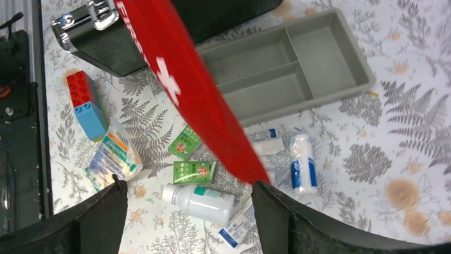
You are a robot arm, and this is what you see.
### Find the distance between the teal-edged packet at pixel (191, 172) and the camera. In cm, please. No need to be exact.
Approximately 42 centimeters.

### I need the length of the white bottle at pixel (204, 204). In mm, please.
Looks like 102 millimeters.

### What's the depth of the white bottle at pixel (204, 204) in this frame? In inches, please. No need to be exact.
It's roughly 15 inches from the lens.

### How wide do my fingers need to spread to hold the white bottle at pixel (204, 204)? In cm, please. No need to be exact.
I'd put it at 4 centimeters.

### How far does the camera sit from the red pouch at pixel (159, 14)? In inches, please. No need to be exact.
6 inches.

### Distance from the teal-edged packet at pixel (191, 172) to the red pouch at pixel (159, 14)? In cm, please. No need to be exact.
Approximately 29 centimeters.

